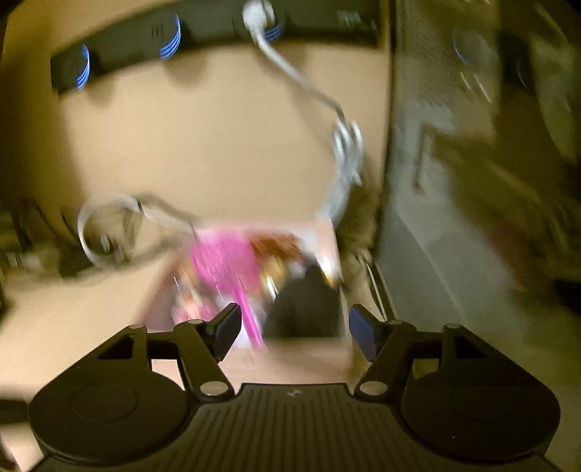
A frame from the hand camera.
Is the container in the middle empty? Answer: no
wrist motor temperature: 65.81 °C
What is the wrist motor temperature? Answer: 65.81 °C
At what distance from the camera does point (226,154) appear (meters)? No need to be exact. Just the number. Answer: 0.35
What distance separates the black power strip at (217,32) from the camera (meters)? No need to be exact. Just the number. Answer: 0.24
Tell me which of point (128,94) and point (225,26) sits nearer to the lens. Answer: point (225,26)
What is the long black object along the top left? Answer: a power strip
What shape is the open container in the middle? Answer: rectangular
